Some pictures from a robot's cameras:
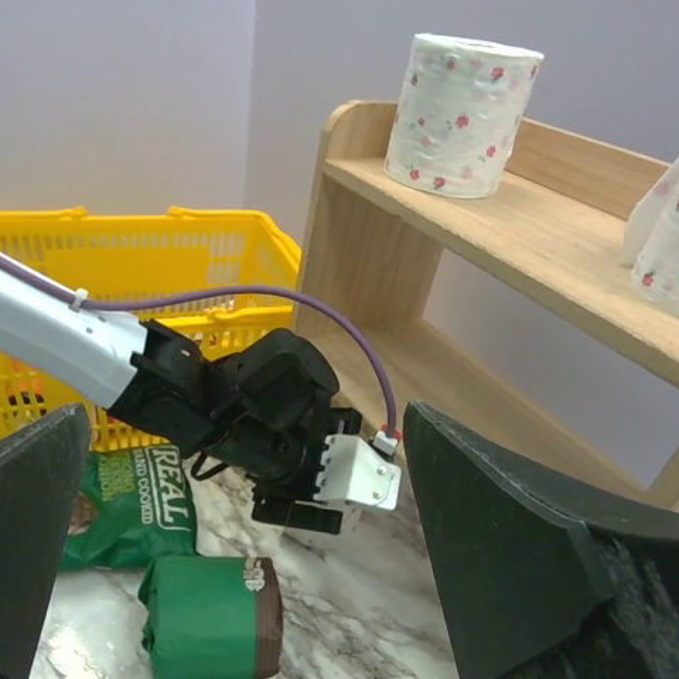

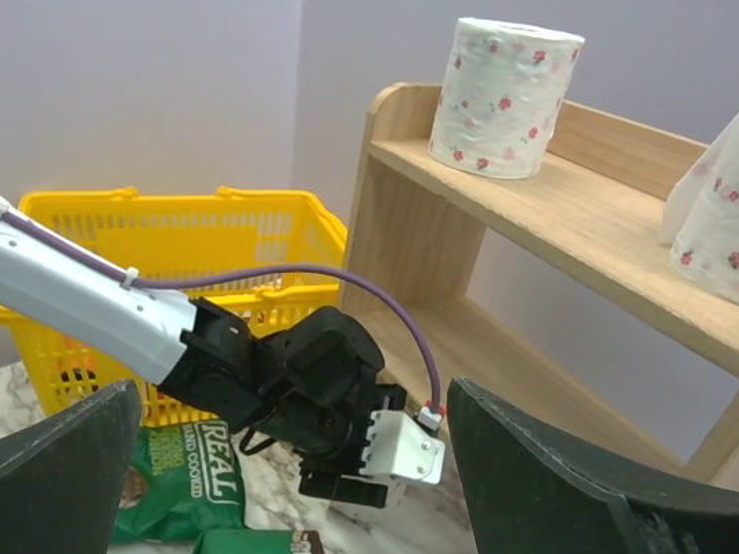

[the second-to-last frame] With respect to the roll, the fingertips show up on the left side of the frame.
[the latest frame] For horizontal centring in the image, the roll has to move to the left.
